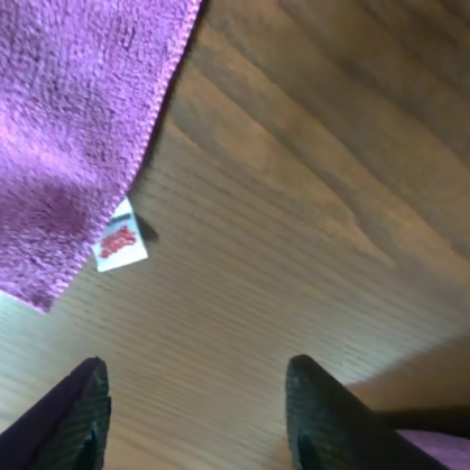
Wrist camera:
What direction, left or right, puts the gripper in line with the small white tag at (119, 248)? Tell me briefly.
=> Should be left.
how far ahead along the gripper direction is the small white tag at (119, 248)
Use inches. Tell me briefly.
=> 3.2 inches ahead.
